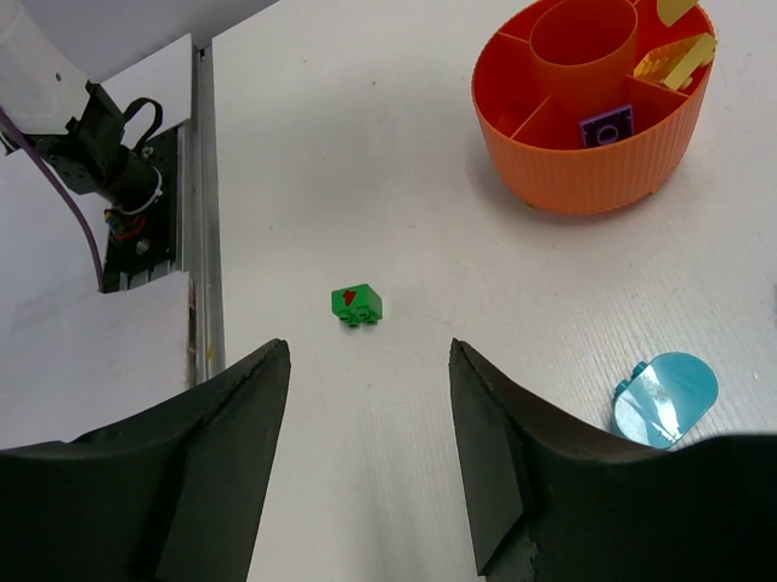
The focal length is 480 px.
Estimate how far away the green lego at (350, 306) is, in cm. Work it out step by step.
True span ≈ 4.1 cm
Edge pixels: (332, 309), (381, 302)
Span in pixels = √((381 - 332)² + (309 - 302)²) = 49 px
Depth = focal length × true span / span in pixels = 480 × 4.1 / 49 = 40.2 cm
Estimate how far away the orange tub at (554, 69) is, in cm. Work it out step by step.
True span ≈ 14.3 cm
Edge pixels: (476, 107), (699, 107)
Span in pixels = 699 - 476 = 223 px
Depth = focal length × true span / span in pixels = 480 × 14.3 / 223 = 30.8 cm
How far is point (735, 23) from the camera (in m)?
0.388
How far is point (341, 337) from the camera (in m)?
0.405
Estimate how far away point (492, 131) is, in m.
0.318
